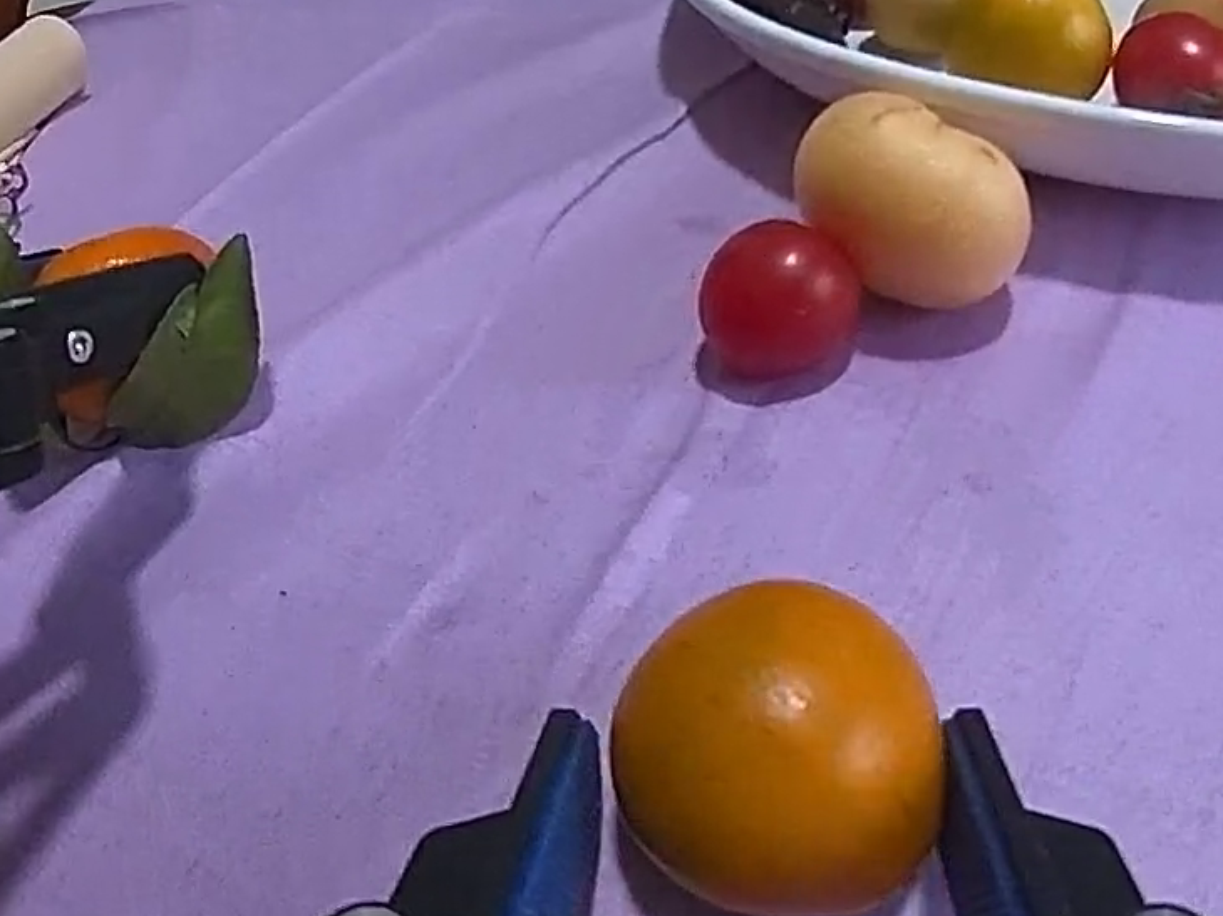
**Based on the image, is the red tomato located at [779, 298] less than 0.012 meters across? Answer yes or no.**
no

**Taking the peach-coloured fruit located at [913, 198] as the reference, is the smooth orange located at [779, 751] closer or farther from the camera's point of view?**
closer

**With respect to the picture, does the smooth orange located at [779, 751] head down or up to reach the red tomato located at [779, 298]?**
up

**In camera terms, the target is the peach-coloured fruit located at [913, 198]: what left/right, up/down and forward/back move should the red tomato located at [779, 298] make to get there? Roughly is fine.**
right by 0.02 meters, up by 0.02 meters, back by 0.00 meters

